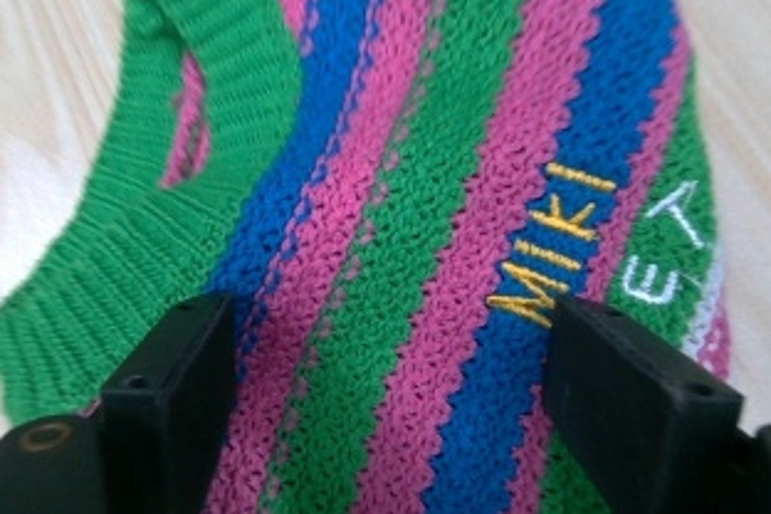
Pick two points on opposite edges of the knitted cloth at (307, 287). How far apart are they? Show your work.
Real size ≈ 12.9 cm
Opposite edges: (21, 287), (720, 287)
Apparent size = 720 − 21 = 699 px
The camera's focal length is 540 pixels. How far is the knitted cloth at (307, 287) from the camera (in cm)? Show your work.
Depth = focal length × real size ÷ apparent size = 540 × 12.9 ÷ 699 = 10.0 cm
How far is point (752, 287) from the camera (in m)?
0.120
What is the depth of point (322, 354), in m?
0.092
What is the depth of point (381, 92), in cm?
9.9
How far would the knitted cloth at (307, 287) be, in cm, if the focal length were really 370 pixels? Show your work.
Depth = focal length × real size ÷ apparent size = 370 × 12.9 ÷ 699 = 6.8 cm
